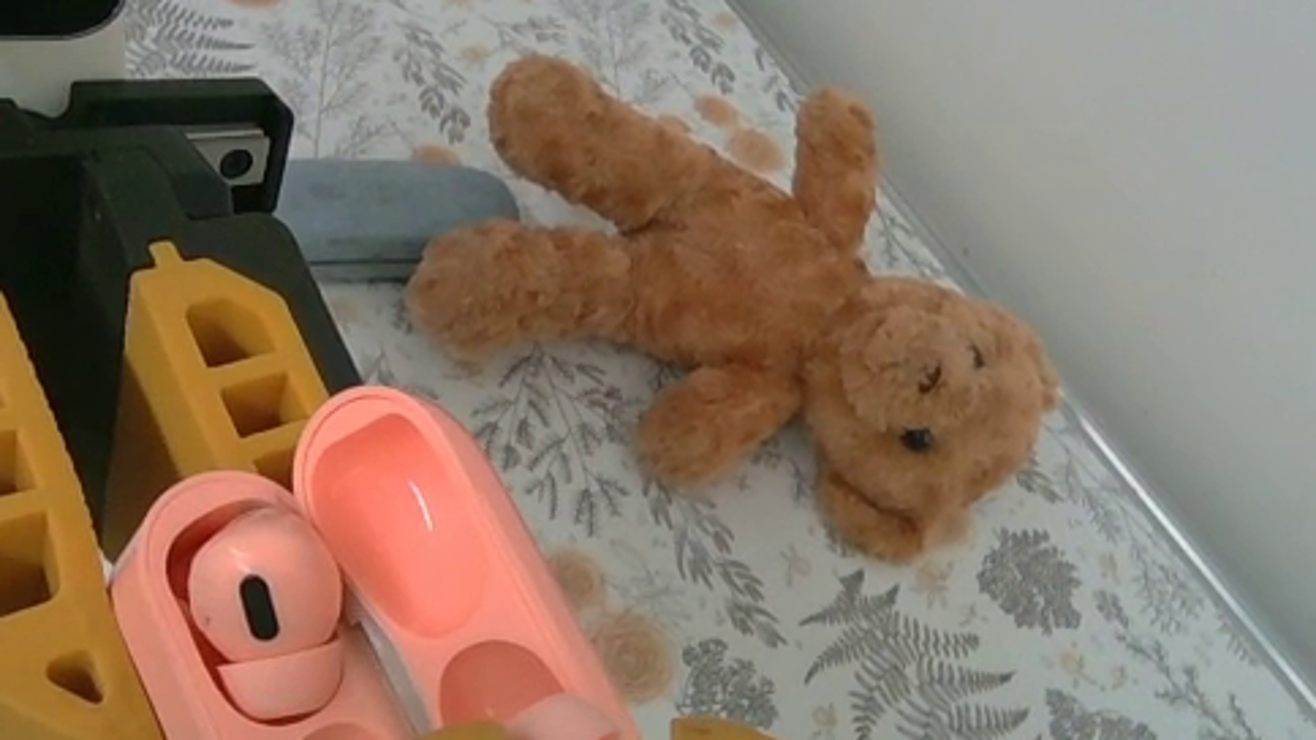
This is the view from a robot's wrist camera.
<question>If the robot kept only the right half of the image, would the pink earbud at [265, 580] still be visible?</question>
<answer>No.</answer>
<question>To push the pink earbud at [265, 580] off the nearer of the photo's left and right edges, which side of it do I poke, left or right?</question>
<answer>Right.</answer>
